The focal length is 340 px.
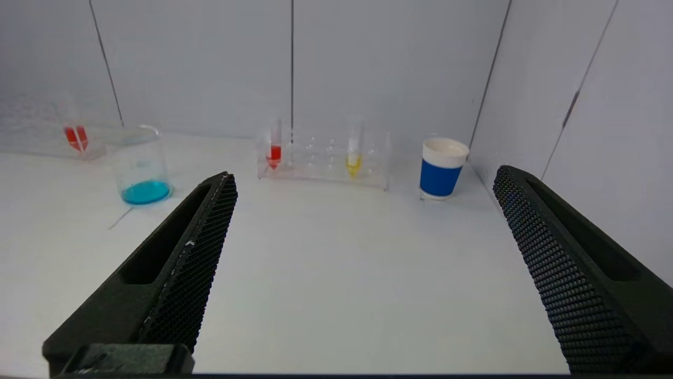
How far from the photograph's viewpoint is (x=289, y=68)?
0.700 meters

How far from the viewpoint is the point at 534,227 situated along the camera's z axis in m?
0.099

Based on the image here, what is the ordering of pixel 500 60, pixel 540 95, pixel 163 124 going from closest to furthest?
pixel 540 95 → pixel 500 60 → pixel 163 124

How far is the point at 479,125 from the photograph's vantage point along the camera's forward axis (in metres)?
0.719

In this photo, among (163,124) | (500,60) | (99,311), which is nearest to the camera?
(99,311)

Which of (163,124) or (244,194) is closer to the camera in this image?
(244,194)

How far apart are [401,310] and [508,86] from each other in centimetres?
44.5

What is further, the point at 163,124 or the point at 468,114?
the point at 163,124

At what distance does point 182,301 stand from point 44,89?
37.68 inches

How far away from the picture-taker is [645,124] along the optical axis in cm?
31.2

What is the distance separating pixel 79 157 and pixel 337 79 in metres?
0.521

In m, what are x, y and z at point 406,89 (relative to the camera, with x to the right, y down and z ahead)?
(0.139, -0.215, 0.704)

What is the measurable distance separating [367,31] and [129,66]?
0.505 meters

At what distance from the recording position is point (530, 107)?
0.518 metres

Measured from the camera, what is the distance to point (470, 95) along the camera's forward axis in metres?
0.701

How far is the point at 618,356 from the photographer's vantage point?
6.9cm

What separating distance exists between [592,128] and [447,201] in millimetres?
256

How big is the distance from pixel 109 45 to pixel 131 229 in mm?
458

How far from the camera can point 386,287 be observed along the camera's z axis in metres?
0.420

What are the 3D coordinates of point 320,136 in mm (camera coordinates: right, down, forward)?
(-41, -127, 758)

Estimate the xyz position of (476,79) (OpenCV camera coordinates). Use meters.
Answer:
(0.276, -0.229, 0.685)

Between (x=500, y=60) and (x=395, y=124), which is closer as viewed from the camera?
(x=500, y=60)

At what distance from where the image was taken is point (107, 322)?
67mm
